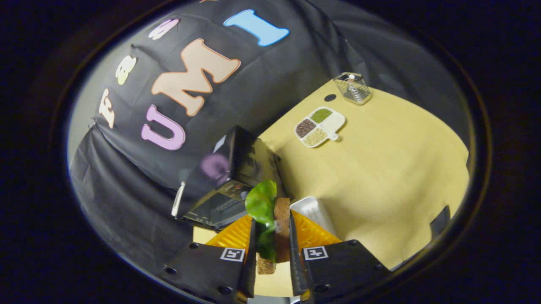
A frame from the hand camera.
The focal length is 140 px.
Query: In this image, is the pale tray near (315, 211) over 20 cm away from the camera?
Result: yes
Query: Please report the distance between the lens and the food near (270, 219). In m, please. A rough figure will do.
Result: 0.11
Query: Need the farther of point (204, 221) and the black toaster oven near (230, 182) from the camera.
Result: point (204, 221)
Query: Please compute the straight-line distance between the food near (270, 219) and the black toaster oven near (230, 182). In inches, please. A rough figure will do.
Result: 5
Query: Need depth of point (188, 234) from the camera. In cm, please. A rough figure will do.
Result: 75
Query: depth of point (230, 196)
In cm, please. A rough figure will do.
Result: 25
